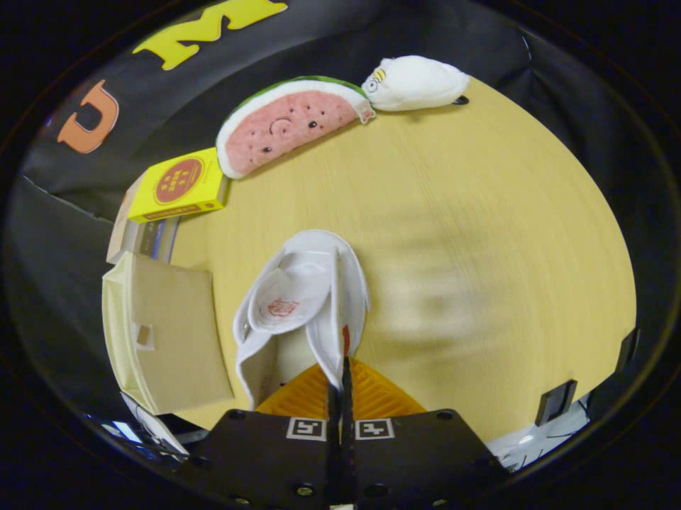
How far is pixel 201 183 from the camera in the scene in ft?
1.262

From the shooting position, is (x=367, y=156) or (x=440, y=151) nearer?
(x=440, y=151)

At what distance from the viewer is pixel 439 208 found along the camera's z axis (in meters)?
0.278

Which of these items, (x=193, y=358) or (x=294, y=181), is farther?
(x=294, y=181)

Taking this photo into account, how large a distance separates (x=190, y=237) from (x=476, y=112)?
0.661 m

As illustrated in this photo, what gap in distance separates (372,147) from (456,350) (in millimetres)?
367

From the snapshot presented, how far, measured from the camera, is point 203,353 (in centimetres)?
26.9

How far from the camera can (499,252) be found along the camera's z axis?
23.5cm

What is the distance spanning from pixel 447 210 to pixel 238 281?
1.075ft

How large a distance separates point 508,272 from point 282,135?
411 millimetres

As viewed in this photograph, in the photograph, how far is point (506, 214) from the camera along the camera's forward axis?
24.6 cm

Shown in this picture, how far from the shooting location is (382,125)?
0.356 meters

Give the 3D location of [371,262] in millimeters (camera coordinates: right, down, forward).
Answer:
(38, 10, 279)

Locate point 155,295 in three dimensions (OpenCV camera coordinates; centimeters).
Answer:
(-25.6, 6.2, 23.2)

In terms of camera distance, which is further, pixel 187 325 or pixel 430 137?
pixel 430 137

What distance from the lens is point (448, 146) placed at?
0.986 ft

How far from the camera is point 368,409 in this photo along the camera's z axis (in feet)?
0.261
